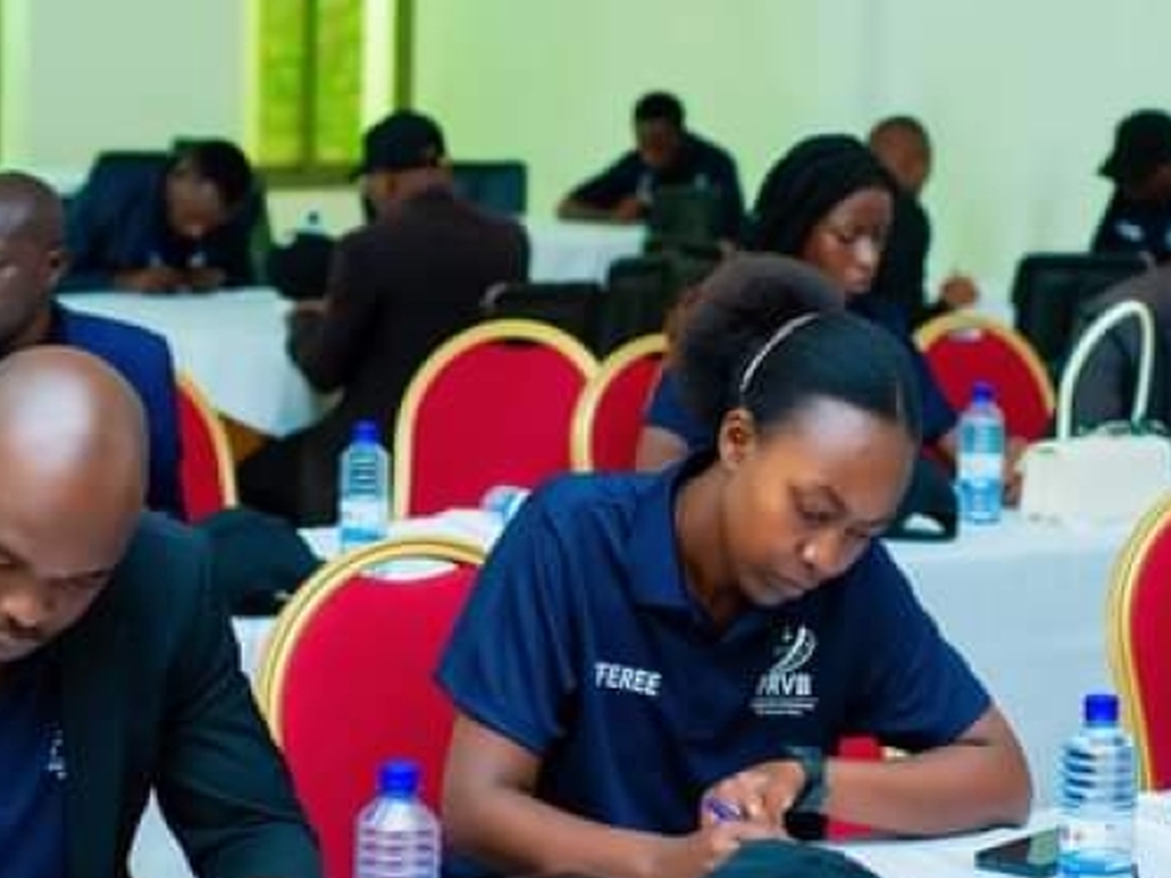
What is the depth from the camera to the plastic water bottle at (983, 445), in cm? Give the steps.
Opposite edges: (980, 383), (980, 525)
True size parallel to the image plane ≈ 23.3 cm
Apparent size = 525 - 383 = 142 px
Focal length ≈ 3370 px
Depth = focal length · true size / apparent size = 3370 · 23.3 / 142 = 553.0 cm
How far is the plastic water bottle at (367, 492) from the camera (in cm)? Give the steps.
Opposite edges: (364, 420), (362, 545)
True size parallel to the image plane ≈ 19.0 cm
Apparent size = √((364 - 362)² + (545 - 420)²) = 125 px
Depth = focal length · true size / apparent size = 3370 · 19.0 / 125 = 512.2 cm
